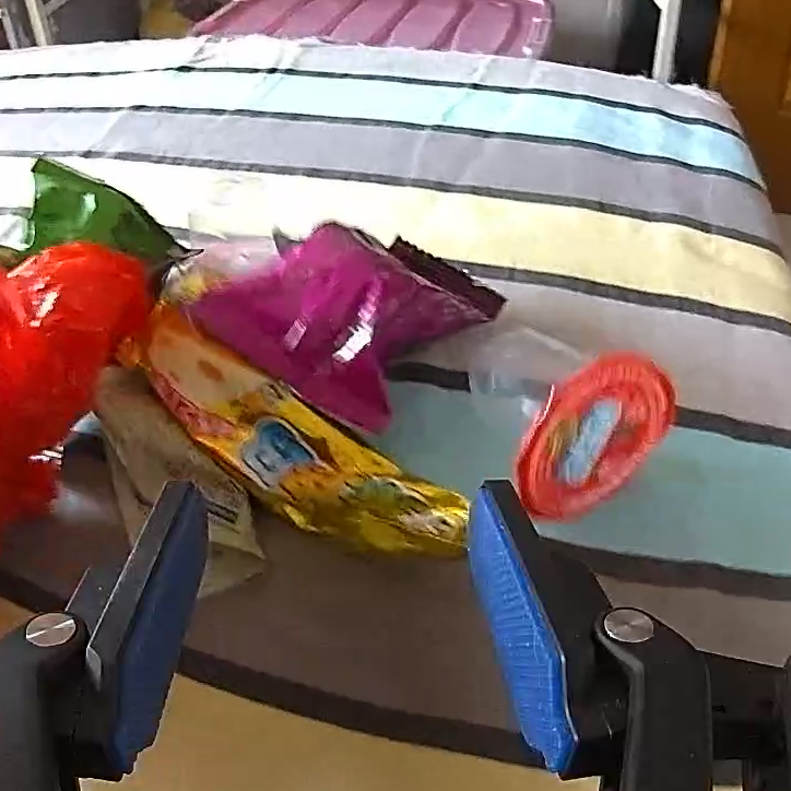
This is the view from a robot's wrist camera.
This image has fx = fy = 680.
Sliding the magenta foil packet over to the yellow snack bag at (267, 438) would move it in the image in this vertical direction: down.
If the yellow snack bag at (267, 438) were picked up and set down at the red plastic bag at (36, 330), it would have traveled across the image to the left.
To get to the spot where the magenta foil packet at (339, 310) is, the red plastic bag at (36, 330) should go, by the camera's axes, 6.9 cm right, 0.5 cm up and 3.0 cm forward.
